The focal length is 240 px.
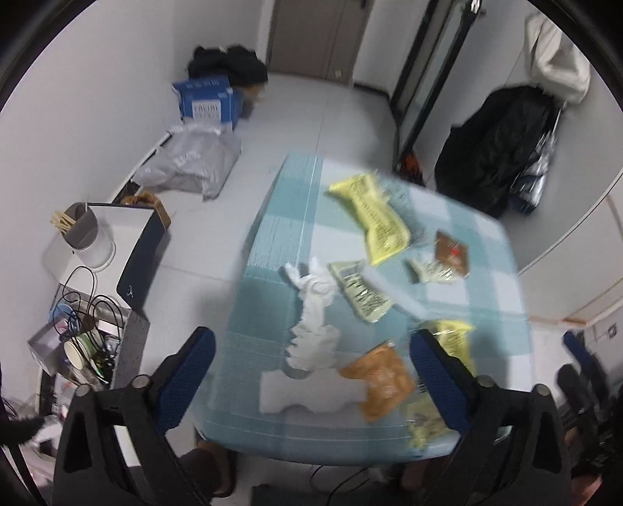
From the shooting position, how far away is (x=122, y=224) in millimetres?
551

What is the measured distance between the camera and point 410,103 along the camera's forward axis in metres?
1.18

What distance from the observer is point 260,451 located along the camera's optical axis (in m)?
0.15

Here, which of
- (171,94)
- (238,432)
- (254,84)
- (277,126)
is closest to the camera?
(238,432)

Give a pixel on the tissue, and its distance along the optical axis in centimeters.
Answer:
(312, 311), 22.4 centimeters

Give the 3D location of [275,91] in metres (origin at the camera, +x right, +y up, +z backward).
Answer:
(-0.267, 1.317, -1.451)

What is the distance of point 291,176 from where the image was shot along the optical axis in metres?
0.31

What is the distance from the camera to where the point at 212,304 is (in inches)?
24.75

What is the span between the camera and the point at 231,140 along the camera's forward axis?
877 mm

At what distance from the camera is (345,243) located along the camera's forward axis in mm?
274

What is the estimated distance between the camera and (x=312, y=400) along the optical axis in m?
0.17

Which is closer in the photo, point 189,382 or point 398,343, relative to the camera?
point 189,382

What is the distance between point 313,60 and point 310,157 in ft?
7.13

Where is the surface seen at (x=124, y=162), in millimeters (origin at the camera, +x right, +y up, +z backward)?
(-710, 396, -647)

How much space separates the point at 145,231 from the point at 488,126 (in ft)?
2.88

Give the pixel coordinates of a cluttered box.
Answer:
[90, 343]

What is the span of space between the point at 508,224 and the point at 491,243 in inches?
10.24

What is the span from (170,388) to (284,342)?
14.6 centimetres

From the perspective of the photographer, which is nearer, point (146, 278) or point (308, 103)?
point (146, 278)
